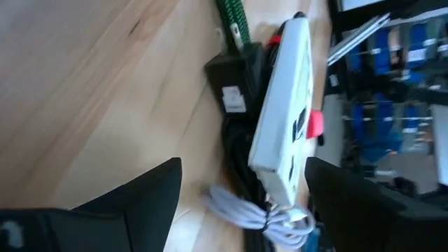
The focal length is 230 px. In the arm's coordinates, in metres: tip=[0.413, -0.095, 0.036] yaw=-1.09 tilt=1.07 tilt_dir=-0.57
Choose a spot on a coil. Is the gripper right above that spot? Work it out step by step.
Coil: at (259, 214)
Spot straight below the gripper: (184, 165)
Error right in the image ≈ 0.048 m
Error up in the image ≈ -0.034 m
Image right, in the arm's axes = (cos(yaw), sin(yaw)) = (cos(-1.09), sin(-1.09)) = (0.462, -0.887)
Image up, in the arm's axes = (-sin(yaw), cos(yaw)) = (0.887, 0.462)
Move = error right * image right + error up * image up = 0.048 * (0.462, -0.887) + (-0.034) * (0.887, 0.462) = (-0.008, -0.058) m
New position = tip + move = (0.413, -0.095) + (-0.008, -0.058) = (0.405, -0.153) m
Length of the move = sqrt((-0.008)^2 + (-0.058)^2) = 0.059 m
Lined up (within 0.02 m)? 0.059 >= 0.02, so no
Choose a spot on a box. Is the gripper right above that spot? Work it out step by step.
Box: at (284, 111)
Spot straight below the gripper: (184, 165)
Error right in the image ≈ 0.026 m
Error up in the image ≈ 0.030 m
Image right, in the arm's axes = (cos(yaw), sin(yaw)) = (cos(-1.09), sin(-1.09)) = (0.462, -0.887)
Image up, in the arm's axes = (-sin(yaw), cos(yaw)) = (0.887, 0.462)
Move = error right * image right + error up * image up = 0.026 * (0.462, -0.887) + 0.030 * (0.887, 0.462) = (0.039, -0.009) m
New position = tip + move = (0.413, -0.095) + (0.039, -0.009) = (0.452, -0.104) m
Length of the move = sqrt(0.039^2 + (-0.009)^2) = 0.040 m
Lined up (within 0.02 m)? 0.040 >= 0.02, so no
